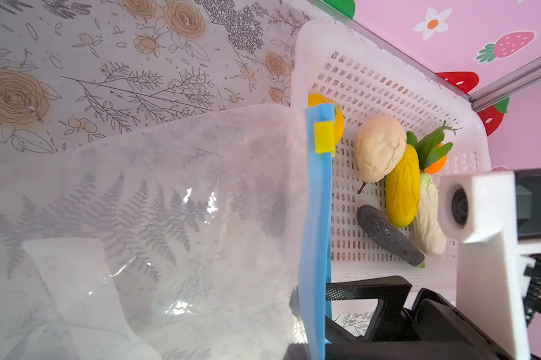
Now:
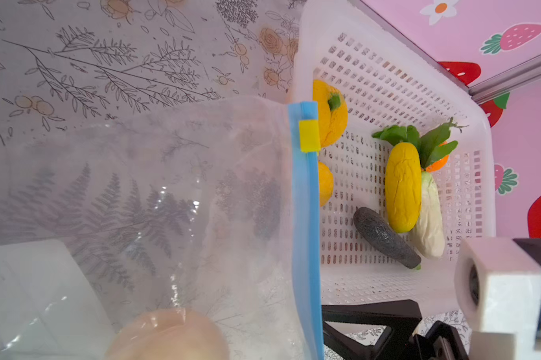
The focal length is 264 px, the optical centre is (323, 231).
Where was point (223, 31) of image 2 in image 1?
[234, 58]
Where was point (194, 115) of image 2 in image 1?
[209, 129]
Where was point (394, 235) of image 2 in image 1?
[395, 230]
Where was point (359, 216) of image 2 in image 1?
[361, 213]
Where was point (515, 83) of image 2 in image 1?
[514, 88]
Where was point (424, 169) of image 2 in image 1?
[423, 171]
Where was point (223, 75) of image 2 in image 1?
[234, 94]
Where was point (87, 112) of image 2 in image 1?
[123, 130]
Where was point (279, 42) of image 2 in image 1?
[282, 64]
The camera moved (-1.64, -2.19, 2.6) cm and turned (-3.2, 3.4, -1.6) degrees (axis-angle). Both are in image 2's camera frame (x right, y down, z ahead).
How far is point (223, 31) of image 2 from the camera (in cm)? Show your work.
Same point in image 1: (234, 58)
Lens distortion: small, but non-square pixels can throw off triangulation
Depth ≈ 27.3 cm
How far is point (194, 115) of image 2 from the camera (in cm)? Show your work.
Same point in image 1: (209, 129)
Lens distortion: small, but non-square pixels can throw off triangulation
Depth ≈ 25.3 cm
